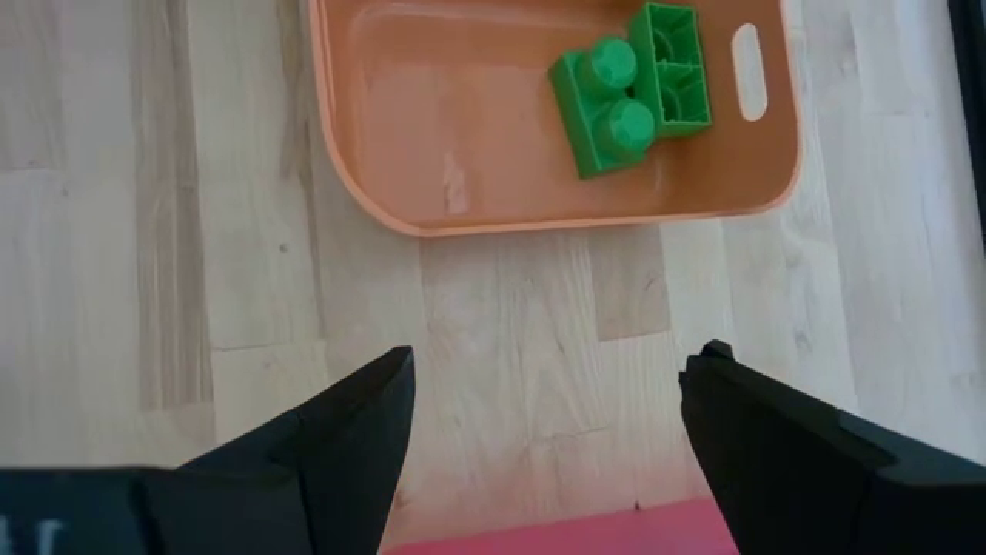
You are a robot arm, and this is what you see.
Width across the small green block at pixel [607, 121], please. 0.036 m
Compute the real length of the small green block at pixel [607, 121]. 0.057 m
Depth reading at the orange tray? 0.248 m
